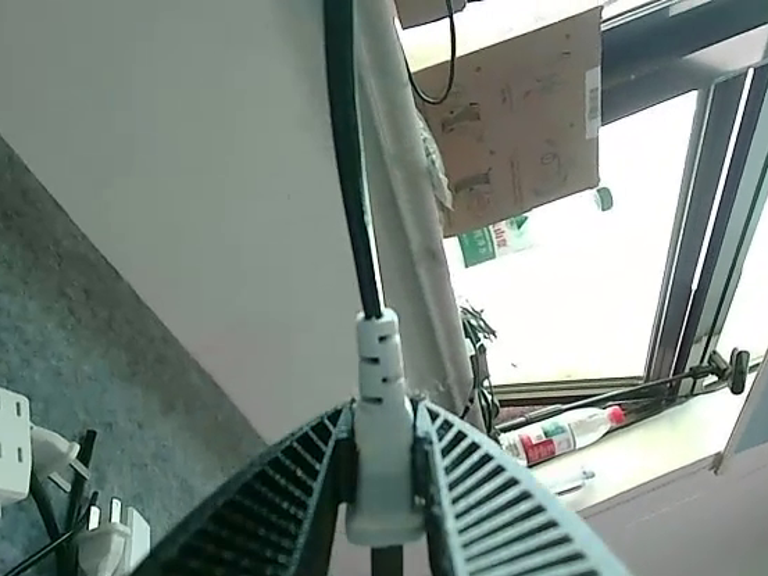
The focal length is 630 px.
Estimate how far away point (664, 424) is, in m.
1.185
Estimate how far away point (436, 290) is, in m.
0.553
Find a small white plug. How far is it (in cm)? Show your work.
Pixel: (102, 544)
Endpoints: (78, 536), (122, 551)
Size in pixels = √((122 − 78)² + (551 − 536)²) = 46 px
True size ≈ 2.3 cm
Distance from the camera = focal length × true size / size in pixels = 630 × 2.3 / 46 = 31.5 cm
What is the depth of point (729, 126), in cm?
81.7
